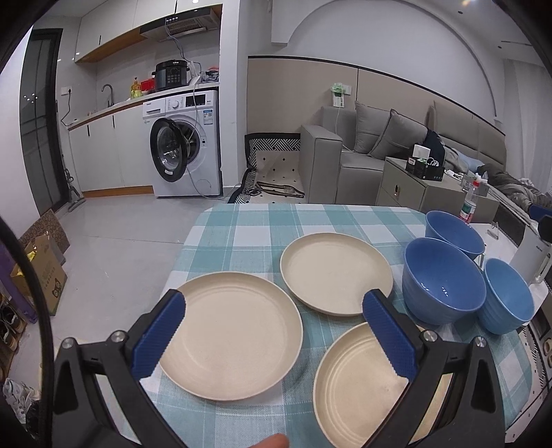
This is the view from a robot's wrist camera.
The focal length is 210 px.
Question: Camera-to-surface at (215, 183) range?
[A] 159 centimetres
[B] 95 centimetres
[C] 266 centimetres
Answer: A

Question: Need depth of the surface at (317, 88) from the camera.
[A] 163 centimetres
[B] 97 centimetres
Answer: A

Question: Let me know the depth of the surface at (272, 135).
[A] 189 centimetres
[B] 337 centimetres
Answer: A

Question: Is the surface at (216, 52) more than 250 centimetres from where the picture was taken?
[A] Yes
[B] No
Answer: B

Question: Please determine how far apart the surface at (317, 88) and the surface at (216, 52) are.
[A] 748 centimetres
[B] 104 centimetres
[C] 201 centimetres
[D] 388 centimetres
Answer: B

Question: Please report the distance between the lens and the surface at (332, 120).
[A] 91 centimetres
[B] 168 centimetres
Answer: B

Question: For this image, determine the depth of the surface at (308, 122).
[A] 277 centimetres
[B] 183 centimetres
Answer: B

Question: camera to the surface at (296, 186) distance pls
[A] 185 centimetres
[B] 361 centimetres
[C] 705 centimetres
Answer: A

